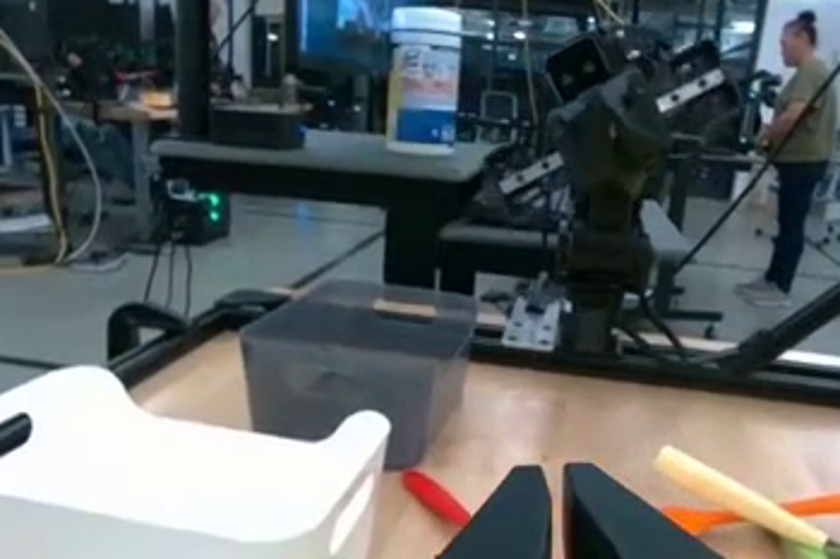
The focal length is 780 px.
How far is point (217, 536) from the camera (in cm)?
30.9
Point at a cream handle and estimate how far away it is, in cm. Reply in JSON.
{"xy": [675, 464], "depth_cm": 50.1}
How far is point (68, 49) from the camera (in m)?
4.035
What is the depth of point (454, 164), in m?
1.156
